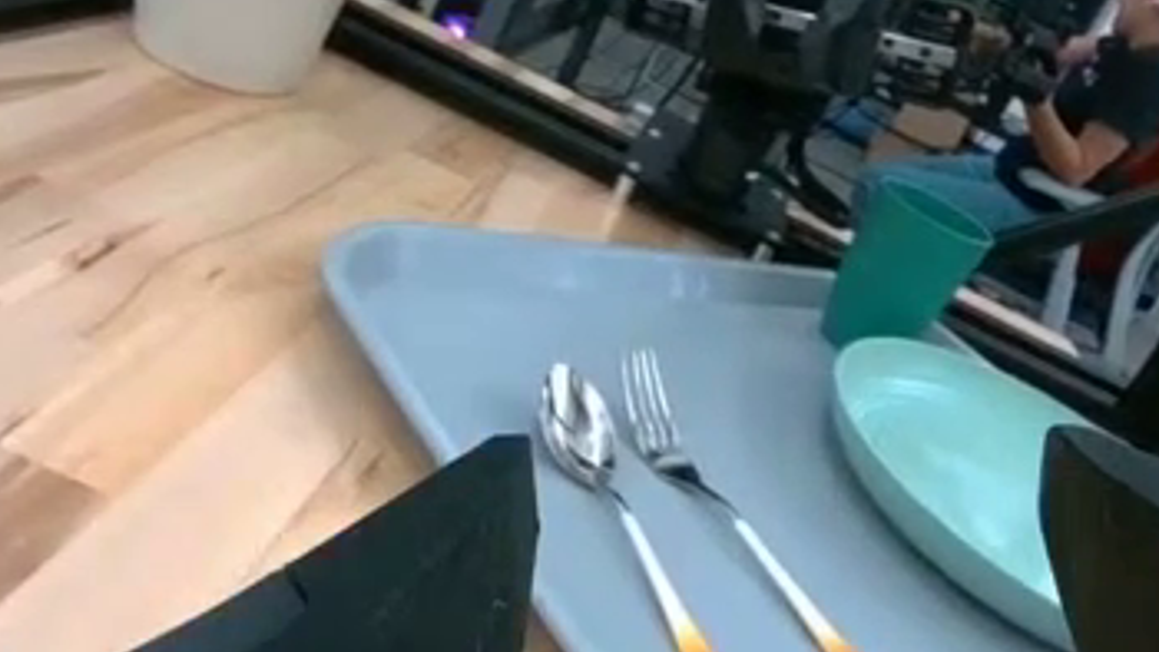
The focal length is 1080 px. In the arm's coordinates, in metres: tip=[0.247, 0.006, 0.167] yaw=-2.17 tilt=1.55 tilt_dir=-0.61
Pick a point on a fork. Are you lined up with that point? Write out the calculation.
Fork: pixel (654, 425)
Where the gripper would land if lowered vertically: below the image
Gap right in the image ≈ 0.054 m
Gap up in the image ≈ 0.335 m
Image right, in the arm's axes = (cos(yaw), sin(yaw)) = (cos(-2.17), sin(-2.17)) = (-0.564, -0.826)
Image up, in the arm's axes = (-sin(yaw), cos(yaw)) = (0.826, -0.564)
Move = gap right × image right + gap up × image up = 0.054 × (-0.564, -0.826) + 0.335 × (0.826, -0.564) = (0.246, -0.234) m
Target = tip + move = (0.247, 0.006) + (0.246, -0.234) = (0.493, -0.228) m
Distance to move = √(0.246² + (-0.234)²) = 0.340 m
Lined up (within 0.02 m)? 0.340 ≥ 0.02, so no
